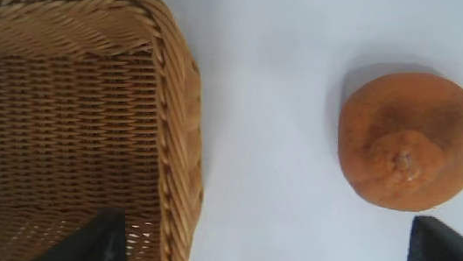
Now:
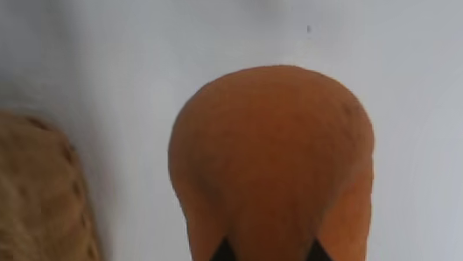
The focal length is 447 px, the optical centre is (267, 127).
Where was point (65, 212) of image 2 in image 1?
[196, 115]
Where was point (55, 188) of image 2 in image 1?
[193, 92]
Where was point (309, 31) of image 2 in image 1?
out of view
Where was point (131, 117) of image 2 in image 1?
[252, 49]
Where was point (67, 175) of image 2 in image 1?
[197, 88]
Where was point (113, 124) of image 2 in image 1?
[234, 54]
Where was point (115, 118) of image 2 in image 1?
[237, 49]
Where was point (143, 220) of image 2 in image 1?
[246, 143]
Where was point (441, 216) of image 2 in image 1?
out of view
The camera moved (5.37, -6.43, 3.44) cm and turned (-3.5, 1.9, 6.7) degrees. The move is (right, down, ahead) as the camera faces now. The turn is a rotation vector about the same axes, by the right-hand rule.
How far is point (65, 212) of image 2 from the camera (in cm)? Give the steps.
Same point in image 1: (196, 115)
Lens distortion: small
Corrected for the turn = (196, 115) rotated by (3.5, -1.9, -6.7) degrees = (178, 97)
Parallax in y = 97 - 212 = -115 px
Pixels from centre = 97 - 127 = -30 px
Depth = (focal length × move down - pixels from centre × move ahead) / parallax = (447 × (-6.43) - (-30) × 3.44) / (-115) = (-2874.21 - (-103.2)) / (-115) = -2771.01 / (-115) = 24.1 cm
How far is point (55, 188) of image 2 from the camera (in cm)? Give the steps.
Same point in image 1: (193, 92)
Lens distortion: small
Corrected for the turn = (193, 92) rotated by (3.5, -1.9, -6.7) degrees = (172, 74)
Parallax in x = 172 - 55 = 117 px
Pixels from centre = 172 - 267 = -95 px
Depth = (focal length × move right - pixels from centre × move ahead) / parallax = (447 × 5.37 - (-95) × 3.44) / 117 = (2400.39 - (-326.8)) / 117 = 2727.19 / 117 = 23.3 cm
